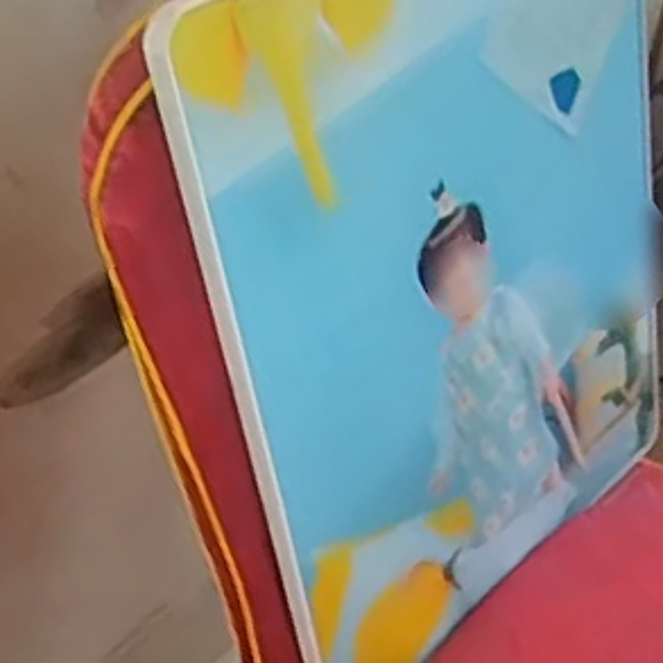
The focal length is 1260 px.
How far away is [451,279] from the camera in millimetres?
795

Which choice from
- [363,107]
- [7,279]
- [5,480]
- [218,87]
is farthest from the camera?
[5,480]

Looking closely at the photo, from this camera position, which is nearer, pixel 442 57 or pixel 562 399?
pixel 442 57

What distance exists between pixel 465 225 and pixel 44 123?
0.284 meters

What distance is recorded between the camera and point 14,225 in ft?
2.836

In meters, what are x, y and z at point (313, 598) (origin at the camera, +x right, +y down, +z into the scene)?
(-0.011, 0.165, 0.779)

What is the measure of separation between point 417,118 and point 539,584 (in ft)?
1.286

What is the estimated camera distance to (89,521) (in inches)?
43.13

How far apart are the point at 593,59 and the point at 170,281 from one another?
0.362 meters

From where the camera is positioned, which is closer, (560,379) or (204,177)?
(204,177)

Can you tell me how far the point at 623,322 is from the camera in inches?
38.63

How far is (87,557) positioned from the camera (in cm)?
111.7

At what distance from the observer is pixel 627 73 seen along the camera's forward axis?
2.887 ft

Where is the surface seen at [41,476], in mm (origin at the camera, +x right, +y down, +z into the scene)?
(-230, 116, 1018)

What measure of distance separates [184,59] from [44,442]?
0.482 metres

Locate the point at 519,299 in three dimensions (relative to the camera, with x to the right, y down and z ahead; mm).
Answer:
(129, -22, 863)

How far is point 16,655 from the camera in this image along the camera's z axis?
1104mm

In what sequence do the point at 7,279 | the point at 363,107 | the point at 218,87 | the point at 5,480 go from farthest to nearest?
1. the point at 5,480
2. the point at 7,279
3. the point at 363,107
4. the point at 218,87

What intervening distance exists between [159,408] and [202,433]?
29 mm

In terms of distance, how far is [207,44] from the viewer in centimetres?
60.6

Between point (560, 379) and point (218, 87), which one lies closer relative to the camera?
point (218, 87)

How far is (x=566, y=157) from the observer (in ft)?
2.826

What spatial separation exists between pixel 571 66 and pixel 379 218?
20.6 centimetres
